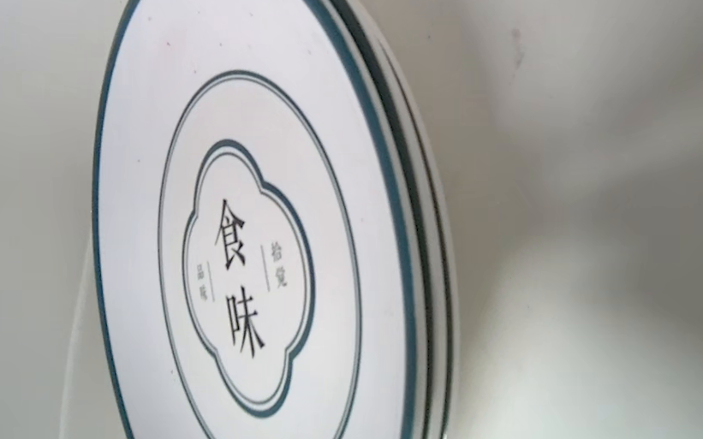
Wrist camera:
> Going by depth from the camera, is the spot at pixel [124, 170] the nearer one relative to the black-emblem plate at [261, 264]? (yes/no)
no
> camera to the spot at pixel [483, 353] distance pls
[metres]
0.134 metres
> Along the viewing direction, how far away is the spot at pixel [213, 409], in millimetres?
201 millimetres
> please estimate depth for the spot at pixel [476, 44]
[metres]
0.123 metres
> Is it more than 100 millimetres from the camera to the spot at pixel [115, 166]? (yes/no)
yes
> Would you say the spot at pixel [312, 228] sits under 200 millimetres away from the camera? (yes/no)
yes
